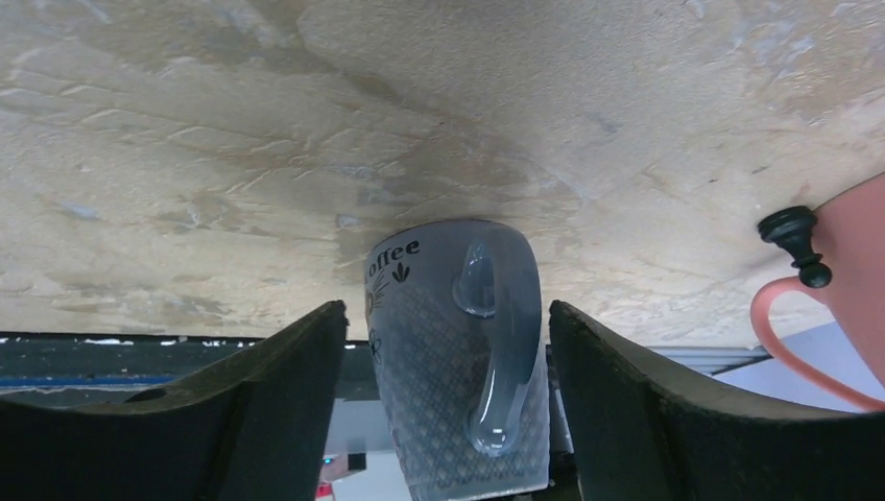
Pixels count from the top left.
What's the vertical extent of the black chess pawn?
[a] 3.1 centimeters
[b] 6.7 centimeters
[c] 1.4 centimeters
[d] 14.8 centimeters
[a]
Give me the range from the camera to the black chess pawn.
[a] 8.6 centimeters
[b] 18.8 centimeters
[b]
